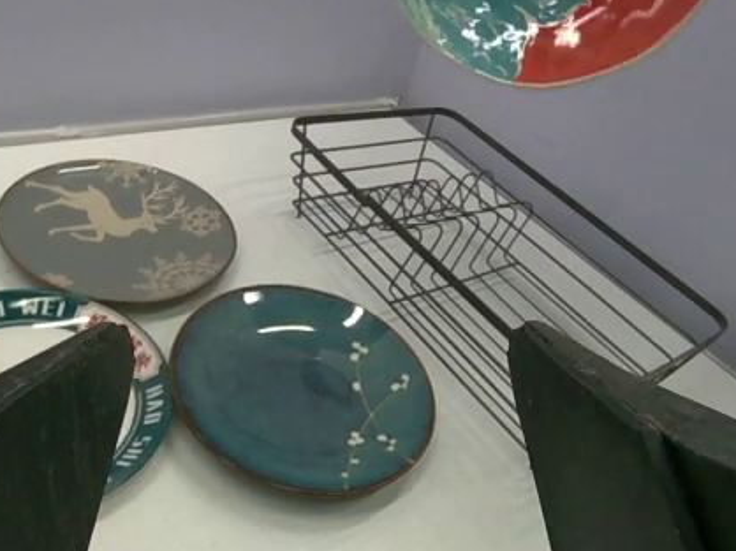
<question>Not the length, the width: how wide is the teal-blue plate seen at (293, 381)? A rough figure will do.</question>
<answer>21 centimeters</answer>
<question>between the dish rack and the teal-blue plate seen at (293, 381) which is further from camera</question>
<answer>the dish rack</answer>
